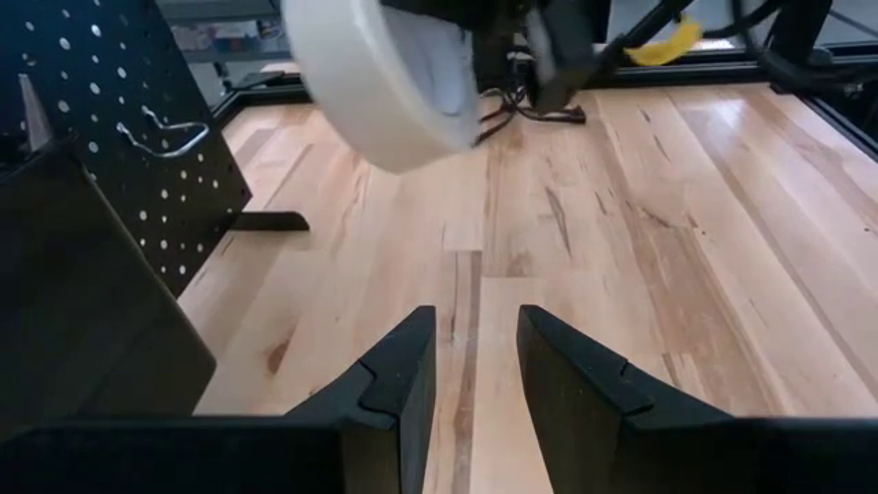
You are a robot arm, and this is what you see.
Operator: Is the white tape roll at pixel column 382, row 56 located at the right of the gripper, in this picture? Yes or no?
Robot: no
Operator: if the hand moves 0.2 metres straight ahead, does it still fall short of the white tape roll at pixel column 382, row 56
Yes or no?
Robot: no
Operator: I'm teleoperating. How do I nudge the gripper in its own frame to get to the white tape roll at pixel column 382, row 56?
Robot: left by 0.034 metres; up by 0.068 metres; forward by 0.095 metres
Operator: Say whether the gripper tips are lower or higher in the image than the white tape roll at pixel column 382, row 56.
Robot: lower
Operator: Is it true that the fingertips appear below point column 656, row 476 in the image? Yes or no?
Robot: no
